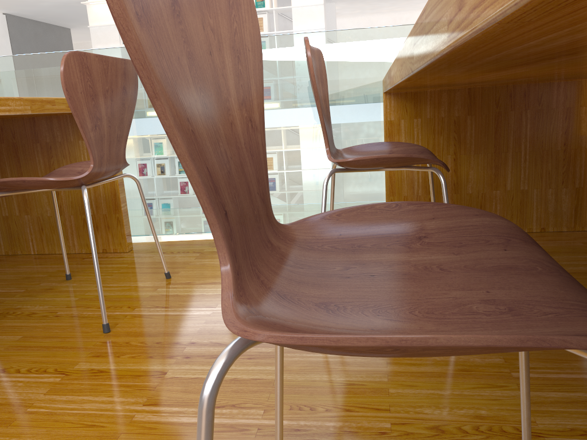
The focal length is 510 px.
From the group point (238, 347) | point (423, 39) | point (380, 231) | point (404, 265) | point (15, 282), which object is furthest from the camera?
point (15, 282)

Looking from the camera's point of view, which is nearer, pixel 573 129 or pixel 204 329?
pixel 204 329

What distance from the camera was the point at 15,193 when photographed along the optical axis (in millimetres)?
1383

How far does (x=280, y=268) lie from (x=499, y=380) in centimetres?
67

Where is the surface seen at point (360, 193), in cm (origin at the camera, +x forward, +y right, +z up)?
(206, 27, 11)

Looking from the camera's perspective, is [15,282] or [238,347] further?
[15,282]

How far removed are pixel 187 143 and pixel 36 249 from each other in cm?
203

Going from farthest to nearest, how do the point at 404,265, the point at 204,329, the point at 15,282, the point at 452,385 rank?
the point at 15,282 → the point at 204,329 → the point at 452,385 → the point at 404,265

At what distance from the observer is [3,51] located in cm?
836

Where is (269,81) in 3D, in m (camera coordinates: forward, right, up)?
(1.98, -0.09, 0.54)

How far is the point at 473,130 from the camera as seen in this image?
189cm

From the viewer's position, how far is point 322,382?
0.99 metres

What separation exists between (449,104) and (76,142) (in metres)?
1.42

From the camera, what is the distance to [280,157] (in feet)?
6.71

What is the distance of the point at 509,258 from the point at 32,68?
6.82 feet

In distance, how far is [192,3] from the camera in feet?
1.43

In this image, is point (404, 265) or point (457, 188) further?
point (457, 188)

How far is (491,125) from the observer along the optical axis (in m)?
1.88

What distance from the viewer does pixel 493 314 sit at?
0.38m

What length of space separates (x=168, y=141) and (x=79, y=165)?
503 millimetres

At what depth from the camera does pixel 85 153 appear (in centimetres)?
197

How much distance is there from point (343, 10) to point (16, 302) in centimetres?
996

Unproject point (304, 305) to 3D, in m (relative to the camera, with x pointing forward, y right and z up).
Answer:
(0.42, 0.01, -0.07)
